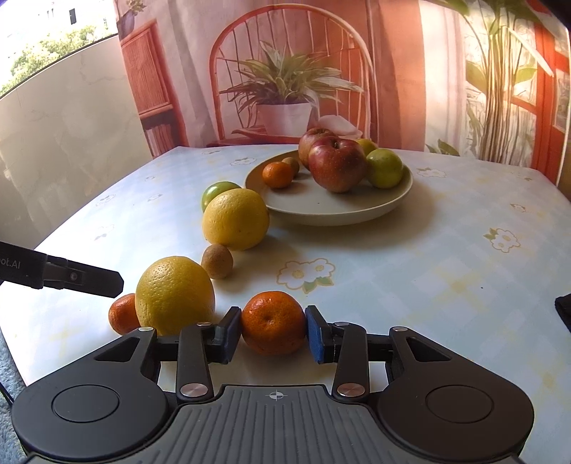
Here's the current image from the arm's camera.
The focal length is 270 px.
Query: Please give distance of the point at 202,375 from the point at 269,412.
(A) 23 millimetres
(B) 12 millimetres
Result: A
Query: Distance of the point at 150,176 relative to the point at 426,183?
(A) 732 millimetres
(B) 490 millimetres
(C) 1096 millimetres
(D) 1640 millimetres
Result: B
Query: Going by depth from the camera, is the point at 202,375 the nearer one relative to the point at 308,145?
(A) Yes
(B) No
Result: A
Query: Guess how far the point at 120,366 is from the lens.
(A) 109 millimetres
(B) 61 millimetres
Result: B
